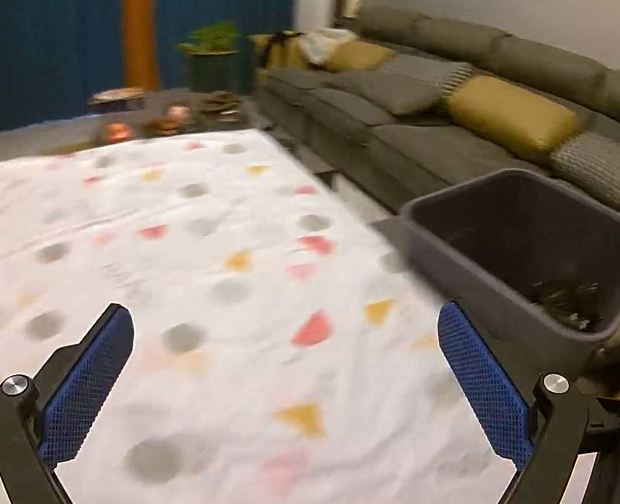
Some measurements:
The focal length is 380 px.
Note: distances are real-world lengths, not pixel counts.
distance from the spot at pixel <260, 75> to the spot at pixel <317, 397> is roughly 262.7 cm
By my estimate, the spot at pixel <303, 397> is 23.1 cm from the camera.
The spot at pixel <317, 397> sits 23.1 cm from the camera.
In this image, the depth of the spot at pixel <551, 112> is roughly 130.1 cm.
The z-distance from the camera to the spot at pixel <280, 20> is 291.2 cm.
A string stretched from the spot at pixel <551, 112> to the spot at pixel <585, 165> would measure 32.5 cm.
